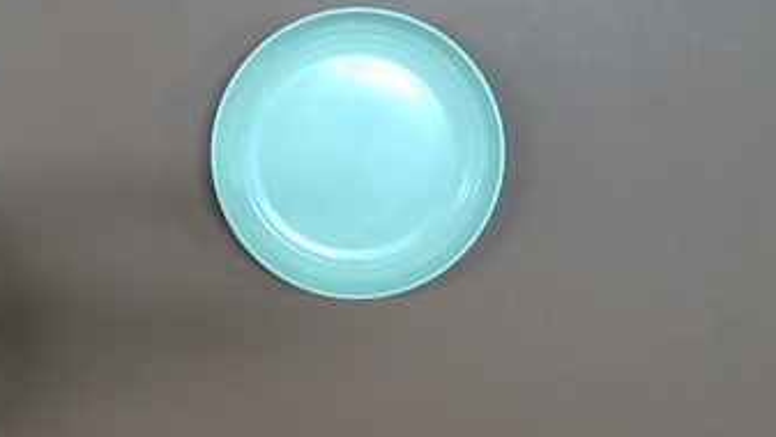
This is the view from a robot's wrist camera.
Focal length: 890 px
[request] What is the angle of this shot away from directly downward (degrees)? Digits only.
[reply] 10
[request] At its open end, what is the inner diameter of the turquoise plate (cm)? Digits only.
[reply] 18.4
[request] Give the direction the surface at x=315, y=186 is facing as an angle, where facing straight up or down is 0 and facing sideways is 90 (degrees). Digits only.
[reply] 1
